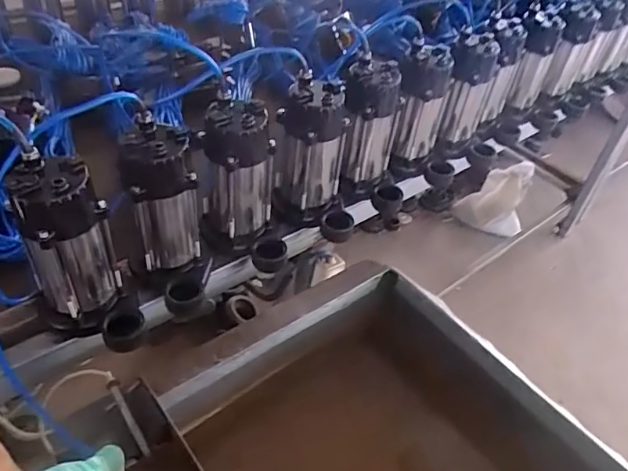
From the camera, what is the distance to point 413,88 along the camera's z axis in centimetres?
94.3

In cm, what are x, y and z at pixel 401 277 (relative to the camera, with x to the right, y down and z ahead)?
(14.1, 6.8, 86.2)

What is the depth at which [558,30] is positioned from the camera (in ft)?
3.608

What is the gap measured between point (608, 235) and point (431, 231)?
674 millimetres

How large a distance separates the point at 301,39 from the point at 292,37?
0.116 ft

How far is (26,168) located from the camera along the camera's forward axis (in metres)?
0.619

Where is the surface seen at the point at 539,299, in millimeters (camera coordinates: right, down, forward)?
(816, 231, 1933)

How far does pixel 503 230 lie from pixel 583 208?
335 mm

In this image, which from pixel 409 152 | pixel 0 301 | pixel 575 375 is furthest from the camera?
pixel 575 375

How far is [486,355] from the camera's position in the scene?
785 mm

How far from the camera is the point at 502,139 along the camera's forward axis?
1151 mm

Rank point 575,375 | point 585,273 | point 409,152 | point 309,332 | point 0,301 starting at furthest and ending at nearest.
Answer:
point 585,273 → point 575,375 → point 409,152 → point 309,332 → point 0,301

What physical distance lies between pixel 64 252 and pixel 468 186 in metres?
1.774

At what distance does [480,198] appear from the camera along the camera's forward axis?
2.086 metres

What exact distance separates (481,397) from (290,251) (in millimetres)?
394

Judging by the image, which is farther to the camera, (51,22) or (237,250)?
(51,22)

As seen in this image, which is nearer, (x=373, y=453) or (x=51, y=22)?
(x=373, y=453)

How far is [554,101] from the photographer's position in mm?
1261

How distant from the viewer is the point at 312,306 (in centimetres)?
81.3

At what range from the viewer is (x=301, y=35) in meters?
1.312

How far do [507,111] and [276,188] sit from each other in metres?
0.590

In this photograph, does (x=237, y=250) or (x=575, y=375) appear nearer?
(x=237, y=250)

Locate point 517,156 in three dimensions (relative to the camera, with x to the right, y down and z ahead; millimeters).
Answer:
(846, -327, 2215)
